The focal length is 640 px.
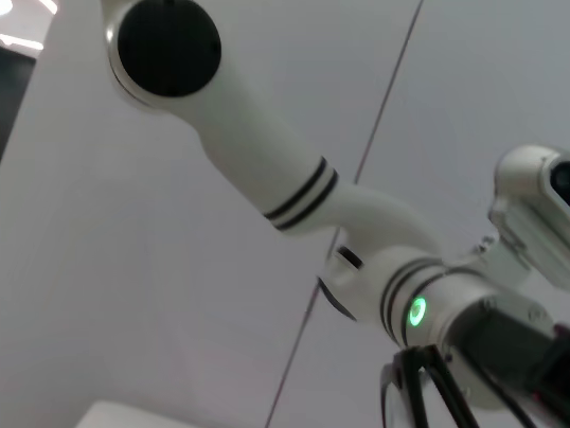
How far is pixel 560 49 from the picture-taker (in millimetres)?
738

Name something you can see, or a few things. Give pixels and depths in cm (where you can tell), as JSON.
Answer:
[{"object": "pale panelled wall", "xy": [178, 323], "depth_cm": 69.7}, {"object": "round black joint cap", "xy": [167, 45]}, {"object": "green ring light", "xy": [417, 311]}]

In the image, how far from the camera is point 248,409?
71.5 cm

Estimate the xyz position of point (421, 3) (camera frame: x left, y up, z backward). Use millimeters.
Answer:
(-148, 229, -709)

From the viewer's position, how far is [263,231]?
70.5 cm

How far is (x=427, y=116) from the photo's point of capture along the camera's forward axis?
728mm

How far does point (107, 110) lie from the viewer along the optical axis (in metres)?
0.675

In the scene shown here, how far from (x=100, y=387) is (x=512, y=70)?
57.4 cm

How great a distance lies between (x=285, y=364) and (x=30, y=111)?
0.382m

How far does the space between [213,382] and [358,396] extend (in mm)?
168

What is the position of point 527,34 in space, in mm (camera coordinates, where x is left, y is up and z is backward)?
(-271, 201, -733)

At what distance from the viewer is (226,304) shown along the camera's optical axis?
0.705m

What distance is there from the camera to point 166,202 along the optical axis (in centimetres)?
68.8

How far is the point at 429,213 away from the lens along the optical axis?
73.8 cm

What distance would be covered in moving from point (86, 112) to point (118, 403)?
309 millimetres
